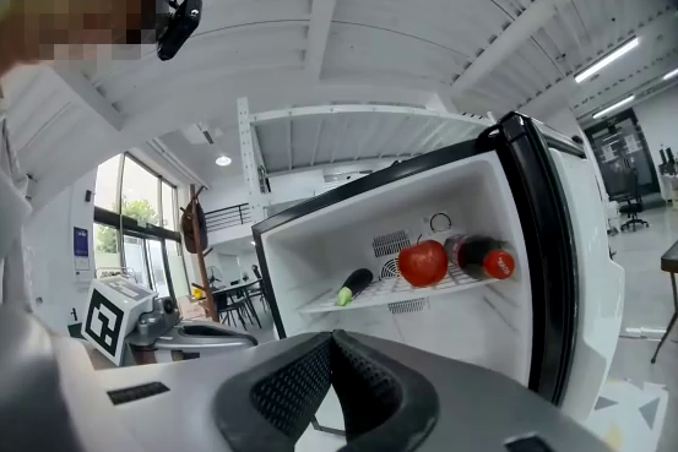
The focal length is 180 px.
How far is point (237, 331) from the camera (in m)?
0.20
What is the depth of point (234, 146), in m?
4.46
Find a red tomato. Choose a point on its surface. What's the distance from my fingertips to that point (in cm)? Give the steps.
Where the fingertips would meet: pixel (321, 326), depth ≈ 10.7 cm
Red tomato: pixel (422, 263), depth ≈ 25.6 cm
Forward = object depth - fingertip depth = 25.6 - 10.7 = 14.9 cm
Right of the fingertips ≈ 13.9 cm
Down from the fingertips ≈ -1.8 cm
Straight-line distance = √(forward² + right² + down²) = √(14.9² + 13.9² + (-1.8)²) = 20.5 cm
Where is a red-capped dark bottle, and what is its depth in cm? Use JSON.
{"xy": [477, 255], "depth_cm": 18.9}
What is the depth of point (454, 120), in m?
1.04
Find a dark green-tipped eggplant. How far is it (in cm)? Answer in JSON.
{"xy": [354, 287], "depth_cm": 34.2}
